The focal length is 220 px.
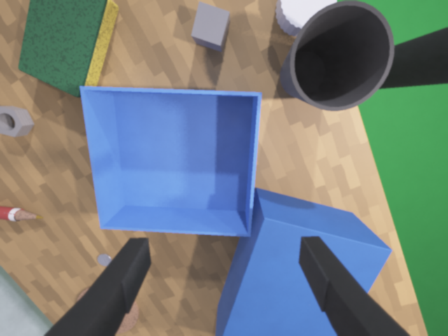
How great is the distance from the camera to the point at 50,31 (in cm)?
22.1

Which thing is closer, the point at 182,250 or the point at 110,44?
the point at 110,44

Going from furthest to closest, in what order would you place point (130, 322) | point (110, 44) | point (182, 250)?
point (130, 322)
point (182, 250)
point (110, 44)

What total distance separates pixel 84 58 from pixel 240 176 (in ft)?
0.695

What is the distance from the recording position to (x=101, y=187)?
9.68 inches

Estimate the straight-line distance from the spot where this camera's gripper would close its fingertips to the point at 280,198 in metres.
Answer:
0.193

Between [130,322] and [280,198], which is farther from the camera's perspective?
[130,322]

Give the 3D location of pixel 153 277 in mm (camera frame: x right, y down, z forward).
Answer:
(-109, 167, 340)

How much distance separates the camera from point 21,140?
0.285m

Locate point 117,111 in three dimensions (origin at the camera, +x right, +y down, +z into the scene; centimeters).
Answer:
(-12.8, -6.8, 26.6)

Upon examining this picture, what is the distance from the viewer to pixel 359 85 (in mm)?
182

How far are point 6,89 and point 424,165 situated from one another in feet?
4.541

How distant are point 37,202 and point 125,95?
0.665ft

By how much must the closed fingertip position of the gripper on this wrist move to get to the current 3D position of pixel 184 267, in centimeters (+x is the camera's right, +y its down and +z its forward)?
(-5.9, 11.4, 23.7)

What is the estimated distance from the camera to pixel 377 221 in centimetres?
29.7

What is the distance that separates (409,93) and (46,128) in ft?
3.968

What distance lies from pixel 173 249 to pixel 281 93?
25.7 centimetres

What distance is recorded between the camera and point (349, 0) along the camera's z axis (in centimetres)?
14.9

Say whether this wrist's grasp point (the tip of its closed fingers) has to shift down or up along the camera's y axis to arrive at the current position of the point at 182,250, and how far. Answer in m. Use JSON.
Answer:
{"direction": "down", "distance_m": 0.085}

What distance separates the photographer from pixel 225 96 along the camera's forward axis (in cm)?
25.6

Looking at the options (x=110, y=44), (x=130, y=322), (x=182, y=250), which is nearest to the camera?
(x=110, y=44)

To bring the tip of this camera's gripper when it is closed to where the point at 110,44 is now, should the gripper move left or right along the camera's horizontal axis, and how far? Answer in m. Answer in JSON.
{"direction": "left", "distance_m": 0.127}

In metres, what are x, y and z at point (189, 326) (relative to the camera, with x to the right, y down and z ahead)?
(-0.057, 0.261, 0.365)

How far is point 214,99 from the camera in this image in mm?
258

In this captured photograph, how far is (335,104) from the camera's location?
0.179 m

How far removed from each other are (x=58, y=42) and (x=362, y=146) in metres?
0.351

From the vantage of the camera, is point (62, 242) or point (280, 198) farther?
point (62, 242)
